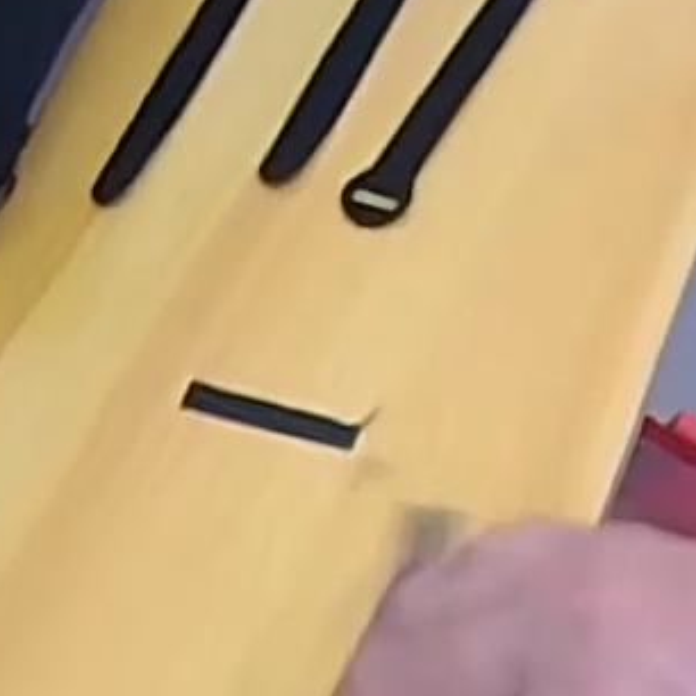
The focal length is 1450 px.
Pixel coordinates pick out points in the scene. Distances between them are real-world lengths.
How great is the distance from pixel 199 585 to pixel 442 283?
0.14 meters

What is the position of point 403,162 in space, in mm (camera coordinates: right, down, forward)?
(21, -69, 539)

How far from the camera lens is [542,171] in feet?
1.77

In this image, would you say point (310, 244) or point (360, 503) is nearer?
point (360, 503)

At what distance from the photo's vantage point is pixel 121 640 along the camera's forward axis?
450mm

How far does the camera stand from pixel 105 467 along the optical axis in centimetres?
48.0

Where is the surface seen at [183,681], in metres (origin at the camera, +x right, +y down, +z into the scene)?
(-0.048, 0.097, 0.441)

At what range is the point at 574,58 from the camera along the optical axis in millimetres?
564

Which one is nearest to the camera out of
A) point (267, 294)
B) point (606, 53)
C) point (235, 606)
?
point (235, 606)

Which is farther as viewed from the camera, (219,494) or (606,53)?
(606,53)

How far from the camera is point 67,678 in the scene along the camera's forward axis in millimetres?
445

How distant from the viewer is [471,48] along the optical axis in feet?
1.86

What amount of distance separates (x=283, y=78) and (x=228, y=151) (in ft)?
0.16

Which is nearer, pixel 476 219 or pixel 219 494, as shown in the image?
pixel 219 494

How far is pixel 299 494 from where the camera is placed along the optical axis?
0.47 metres

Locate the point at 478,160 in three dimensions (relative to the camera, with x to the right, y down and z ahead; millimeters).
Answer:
(49, -70, 541)

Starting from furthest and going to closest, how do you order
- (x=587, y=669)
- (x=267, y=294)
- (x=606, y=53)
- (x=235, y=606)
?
(x=606, y=53) > (x=267, y=294) > (x=235, y=606) > (x=587, y=669)

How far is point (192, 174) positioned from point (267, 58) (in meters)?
0.07

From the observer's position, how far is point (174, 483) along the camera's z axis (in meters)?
0.47

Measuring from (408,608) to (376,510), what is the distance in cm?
13.3

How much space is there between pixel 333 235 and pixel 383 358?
60 millimetres

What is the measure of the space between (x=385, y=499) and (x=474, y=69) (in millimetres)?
190

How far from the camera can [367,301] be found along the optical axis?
1.672 ft
